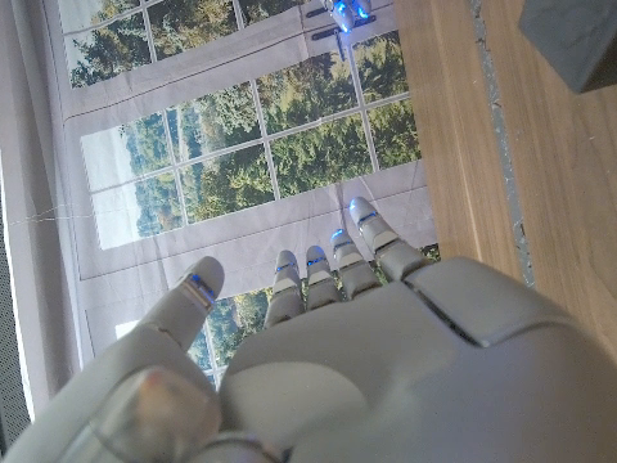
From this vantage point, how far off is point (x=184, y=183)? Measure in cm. ~60.0 cm
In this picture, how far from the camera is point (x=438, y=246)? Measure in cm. ~53.2 cm
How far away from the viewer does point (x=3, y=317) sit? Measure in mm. ~1085 mm
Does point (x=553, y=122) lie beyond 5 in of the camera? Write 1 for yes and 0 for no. 1
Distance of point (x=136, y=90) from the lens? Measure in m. ~0.627 m
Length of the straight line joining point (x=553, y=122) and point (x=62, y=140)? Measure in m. ~0.845 m
